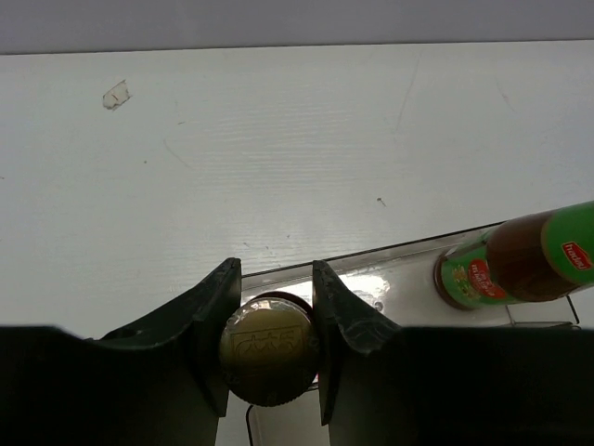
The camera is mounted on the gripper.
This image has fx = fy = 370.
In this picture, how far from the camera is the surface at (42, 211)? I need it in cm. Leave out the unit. 31.2
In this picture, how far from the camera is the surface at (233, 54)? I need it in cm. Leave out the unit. 36.0
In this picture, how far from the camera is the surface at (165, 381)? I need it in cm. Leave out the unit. 6.4
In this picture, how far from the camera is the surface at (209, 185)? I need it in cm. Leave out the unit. 32.4
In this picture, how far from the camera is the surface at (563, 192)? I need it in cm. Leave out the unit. 33.6
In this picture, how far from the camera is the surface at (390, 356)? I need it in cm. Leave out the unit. 4.2
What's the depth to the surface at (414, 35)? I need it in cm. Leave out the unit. 36.5
